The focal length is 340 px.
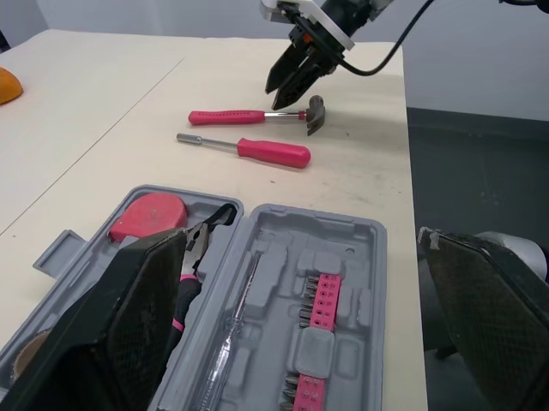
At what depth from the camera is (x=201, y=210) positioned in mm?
328

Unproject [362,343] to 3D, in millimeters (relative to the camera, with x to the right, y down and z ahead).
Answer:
(57, 94, 231)

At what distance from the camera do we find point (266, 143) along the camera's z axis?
386 mm

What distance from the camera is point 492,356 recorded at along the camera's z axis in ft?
0.229

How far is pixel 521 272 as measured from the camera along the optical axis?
6.8 centimetres

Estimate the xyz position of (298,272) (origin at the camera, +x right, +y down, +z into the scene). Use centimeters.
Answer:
(1.6, 5.1, 26.4)

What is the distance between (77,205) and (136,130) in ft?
0.476

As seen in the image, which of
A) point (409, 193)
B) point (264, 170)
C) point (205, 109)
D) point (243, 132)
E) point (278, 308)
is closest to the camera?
point (278, 308)

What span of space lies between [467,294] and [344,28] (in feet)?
1.126

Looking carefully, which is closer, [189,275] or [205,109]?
[189,275]

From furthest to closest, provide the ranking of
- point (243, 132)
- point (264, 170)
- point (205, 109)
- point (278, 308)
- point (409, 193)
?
point (205, 109)
point (243, 132)
point (264, 170)
point (409, 193)
point (278, 308)

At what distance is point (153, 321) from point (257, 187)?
0.293 meters

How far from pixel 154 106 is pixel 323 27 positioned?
0.927ft

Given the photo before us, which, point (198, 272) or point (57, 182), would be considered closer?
point (198, 272)

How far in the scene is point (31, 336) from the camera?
237 mm

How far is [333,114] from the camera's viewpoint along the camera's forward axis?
0.454 m

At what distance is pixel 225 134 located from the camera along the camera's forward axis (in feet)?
1.438

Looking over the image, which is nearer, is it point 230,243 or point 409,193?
point 230,243

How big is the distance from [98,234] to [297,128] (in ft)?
0.860

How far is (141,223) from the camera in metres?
0.305

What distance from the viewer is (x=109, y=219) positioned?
1.008 feet

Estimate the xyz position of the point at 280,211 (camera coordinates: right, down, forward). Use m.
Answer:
(0.002, 0.004, 0.304)

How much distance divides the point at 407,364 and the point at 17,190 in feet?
1.419
